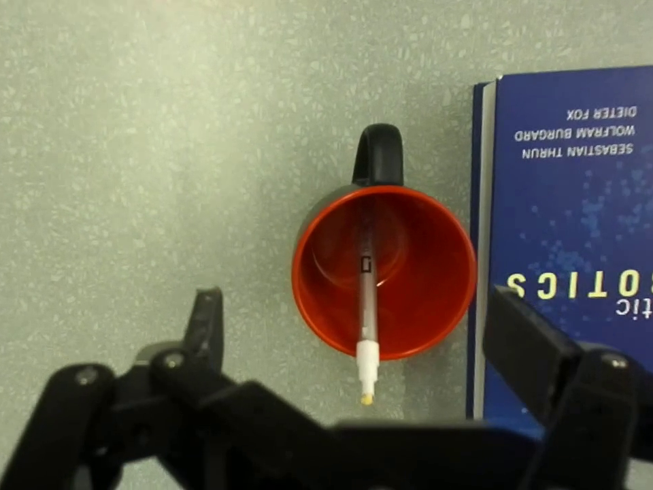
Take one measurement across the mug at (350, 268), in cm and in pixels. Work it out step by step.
Physical span ≈ 8.4 cm
Endpoints: (296, 305), (444, 207)
Apparent span = √((444 - 296)² + (305 - 207)²) = 178 px
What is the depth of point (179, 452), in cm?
11.6
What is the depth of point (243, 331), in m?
0.344
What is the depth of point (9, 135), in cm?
32.4
